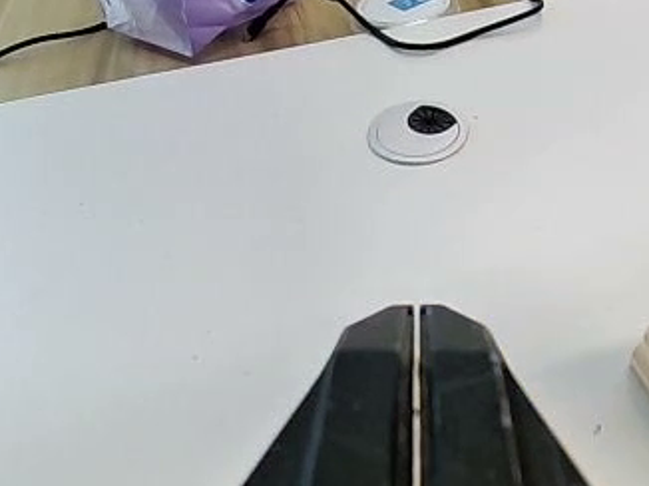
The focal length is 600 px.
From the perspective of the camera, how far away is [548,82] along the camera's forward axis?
362 millimetres

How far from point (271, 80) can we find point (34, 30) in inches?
10.00

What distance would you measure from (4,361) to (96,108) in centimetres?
19.1

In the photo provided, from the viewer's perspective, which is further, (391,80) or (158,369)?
(391,80)

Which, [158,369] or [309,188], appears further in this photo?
[309,188]

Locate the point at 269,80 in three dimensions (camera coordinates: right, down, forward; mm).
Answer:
(-35, -107, 410)

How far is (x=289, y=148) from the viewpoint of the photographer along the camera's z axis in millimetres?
357

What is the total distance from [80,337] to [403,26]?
0.29 metres

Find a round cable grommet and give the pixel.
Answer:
(421, 132)

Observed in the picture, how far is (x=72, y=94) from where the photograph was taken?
430 millimetres

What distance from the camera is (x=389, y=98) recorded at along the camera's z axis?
1.232 ft

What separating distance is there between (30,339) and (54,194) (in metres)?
0.10

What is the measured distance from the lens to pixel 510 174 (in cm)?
31.1

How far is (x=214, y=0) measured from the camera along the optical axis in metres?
0.46

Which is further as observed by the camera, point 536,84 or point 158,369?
point 536,84

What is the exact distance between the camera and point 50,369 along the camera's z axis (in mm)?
274

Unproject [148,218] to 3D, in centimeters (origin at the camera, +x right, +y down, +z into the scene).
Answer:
(-9.1, -1.3, 33.3)

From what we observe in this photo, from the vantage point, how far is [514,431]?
2.50 inches
